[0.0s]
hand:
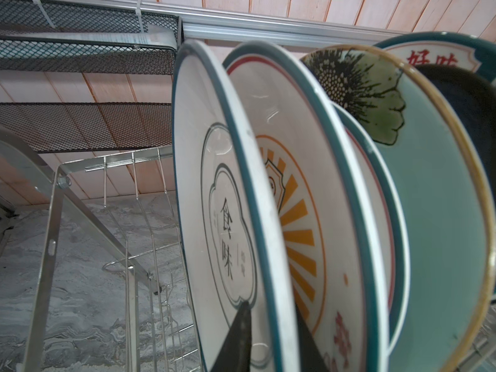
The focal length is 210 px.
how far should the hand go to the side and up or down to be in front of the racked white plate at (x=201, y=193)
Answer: left: 4.9 cm / up: 1.4 cm
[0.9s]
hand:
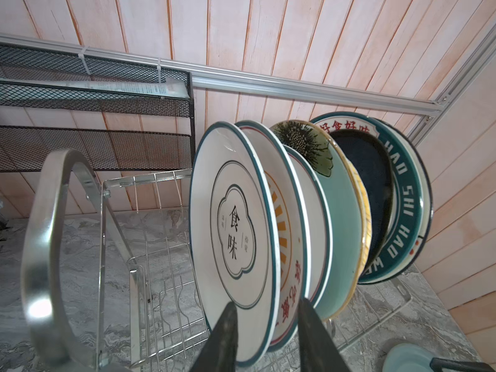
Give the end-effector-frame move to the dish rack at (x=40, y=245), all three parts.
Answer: left: 12.7 cm / up: 1.0 cm / forward: 3.2 cm
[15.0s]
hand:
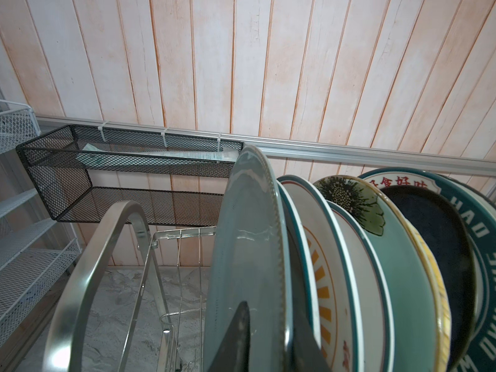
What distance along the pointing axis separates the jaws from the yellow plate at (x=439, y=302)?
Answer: roughly 1.6 cm
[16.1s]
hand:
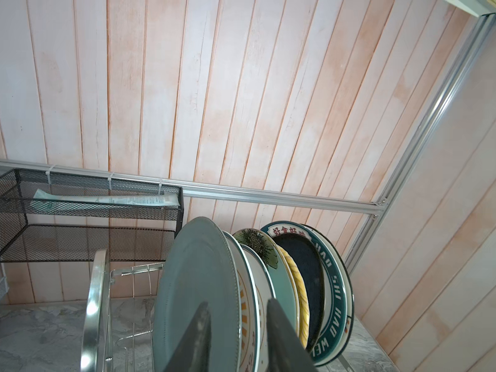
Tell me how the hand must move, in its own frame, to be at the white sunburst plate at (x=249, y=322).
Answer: right: 1.4 cm / down: 11.8 cm / forward: 7.3 cm
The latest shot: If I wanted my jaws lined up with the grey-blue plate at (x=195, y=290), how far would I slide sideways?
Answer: left: 5.4 cm
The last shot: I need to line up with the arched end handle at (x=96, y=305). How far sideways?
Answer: left: 13.3 cm
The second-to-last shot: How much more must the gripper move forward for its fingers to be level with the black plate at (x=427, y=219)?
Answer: roughly 10.2 cm
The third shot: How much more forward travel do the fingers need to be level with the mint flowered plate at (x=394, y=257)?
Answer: roughly 4.8 cm
